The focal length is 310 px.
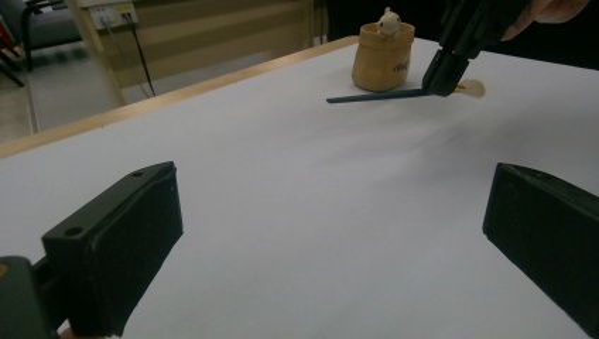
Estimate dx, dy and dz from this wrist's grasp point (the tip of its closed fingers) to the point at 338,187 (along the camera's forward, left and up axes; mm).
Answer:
(169, -25, -14)

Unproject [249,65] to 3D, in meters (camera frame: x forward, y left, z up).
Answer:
(1.755, 0.288, 0.597)

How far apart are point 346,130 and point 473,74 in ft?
0.848

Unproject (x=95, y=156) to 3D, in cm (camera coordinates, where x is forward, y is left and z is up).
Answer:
(34.0, 22.8, 1.5)

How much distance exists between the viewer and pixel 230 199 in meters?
0.273

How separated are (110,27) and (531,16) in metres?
1.559

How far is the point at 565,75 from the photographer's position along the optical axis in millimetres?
445

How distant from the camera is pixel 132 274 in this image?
0.221 ft

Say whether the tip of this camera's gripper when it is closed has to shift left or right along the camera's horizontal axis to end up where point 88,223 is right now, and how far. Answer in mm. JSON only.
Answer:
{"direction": "left", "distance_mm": 51}

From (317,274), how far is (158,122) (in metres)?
0.302

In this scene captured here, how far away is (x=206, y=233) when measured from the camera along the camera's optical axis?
0.800 feet

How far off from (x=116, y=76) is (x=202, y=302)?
1570 millimetres

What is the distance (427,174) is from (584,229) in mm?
228

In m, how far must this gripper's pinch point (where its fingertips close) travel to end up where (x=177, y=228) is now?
0.053

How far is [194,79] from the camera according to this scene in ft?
5.395

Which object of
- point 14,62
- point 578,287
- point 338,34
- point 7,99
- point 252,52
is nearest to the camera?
point 578,287

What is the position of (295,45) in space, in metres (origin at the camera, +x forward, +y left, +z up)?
(1.850, 0.022, 0.749)

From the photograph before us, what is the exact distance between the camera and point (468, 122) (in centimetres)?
35.9

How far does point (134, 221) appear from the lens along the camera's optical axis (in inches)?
2.70

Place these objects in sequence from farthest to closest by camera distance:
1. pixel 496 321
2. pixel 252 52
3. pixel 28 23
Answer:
pixel 28 23 > pixel 252 52 > pixel 496 321

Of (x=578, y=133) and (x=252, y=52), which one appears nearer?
(x=578, y=133)

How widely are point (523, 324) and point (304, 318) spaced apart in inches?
5.05

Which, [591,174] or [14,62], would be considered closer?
[591,174]

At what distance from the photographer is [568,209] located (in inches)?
2.80

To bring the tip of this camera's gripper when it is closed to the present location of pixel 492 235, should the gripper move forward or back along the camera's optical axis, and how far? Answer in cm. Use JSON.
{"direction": "back", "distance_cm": 1.7}

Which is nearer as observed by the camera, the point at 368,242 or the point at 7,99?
the point at 368,242

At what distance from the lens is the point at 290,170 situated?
0.304 m
